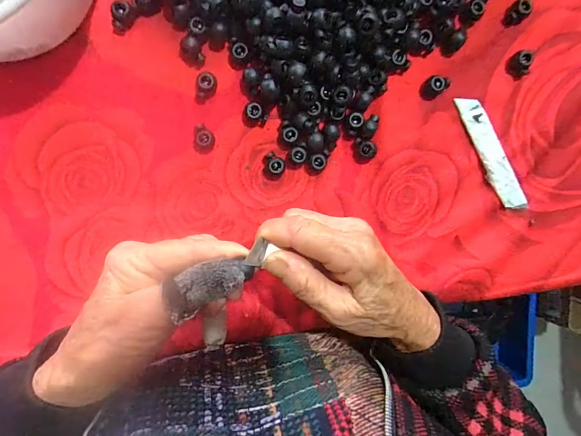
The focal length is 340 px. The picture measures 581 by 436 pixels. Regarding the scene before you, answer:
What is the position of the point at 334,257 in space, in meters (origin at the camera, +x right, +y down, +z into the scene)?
(0.026, 0.023, 0.196)

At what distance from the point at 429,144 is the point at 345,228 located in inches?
4.76

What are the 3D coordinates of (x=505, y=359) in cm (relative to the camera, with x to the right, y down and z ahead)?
(38.5, 25.3, 60.1)

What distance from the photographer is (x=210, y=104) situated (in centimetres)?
26.6

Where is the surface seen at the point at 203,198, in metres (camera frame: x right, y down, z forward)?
(-0.070, -0.016, 0.271)

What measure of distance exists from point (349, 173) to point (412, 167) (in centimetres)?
5.1

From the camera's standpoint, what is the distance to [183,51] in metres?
0.254

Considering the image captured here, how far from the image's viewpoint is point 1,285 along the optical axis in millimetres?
257

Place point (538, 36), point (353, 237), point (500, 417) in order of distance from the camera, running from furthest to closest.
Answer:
1. point (538, 36)
2. point (500, 417)
3. point (353, 237)

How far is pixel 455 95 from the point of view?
0.274m

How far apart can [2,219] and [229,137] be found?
0.600 ft

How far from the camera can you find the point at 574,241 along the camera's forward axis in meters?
0.294

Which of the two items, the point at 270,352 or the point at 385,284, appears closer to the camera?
the point at 385,284

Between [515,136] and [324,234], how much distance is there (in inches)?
7.89

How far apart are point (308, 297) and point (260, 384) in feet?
0.267

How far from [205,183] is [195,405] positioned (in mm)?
158

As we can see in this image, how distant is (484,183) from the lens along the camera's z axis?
282mm

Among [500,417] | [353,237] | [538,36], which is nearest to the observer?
[353,237]

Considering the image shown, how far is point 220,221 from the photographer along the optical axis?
272 mm

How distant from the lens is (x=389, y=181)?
0.909 ft

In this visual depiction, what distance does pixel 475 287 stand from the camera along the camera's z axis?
0.289m

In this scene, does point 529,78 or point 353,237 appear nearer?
point 353,237

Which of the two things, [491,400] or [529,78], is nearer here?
[491,400]
